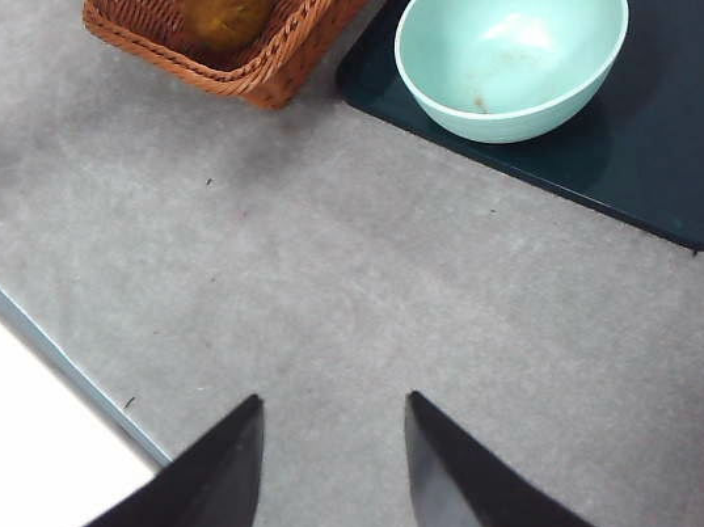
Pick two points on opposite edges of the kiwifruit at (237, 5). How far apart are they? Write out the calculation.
Real span: about 6.3 cm
Edges: (182, 5), (270, 5)
Span in the image = 270 - 182 = 88 px
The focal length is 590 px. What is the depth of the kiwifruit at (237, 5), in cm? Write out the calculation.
Depth = focal length * real span / span in the image = 590 * 6.3 / 88 = 42.2 cm
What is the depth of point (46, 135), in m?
0.50
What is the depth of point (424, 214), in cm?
35.9
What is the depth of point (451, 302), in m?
0.33
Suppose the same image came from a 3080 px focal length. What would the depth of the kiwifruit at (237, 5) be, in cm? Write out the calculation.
Depth = focal length * real span / span in the image = 3080 * 6.3 / 88 = 220.5 cm
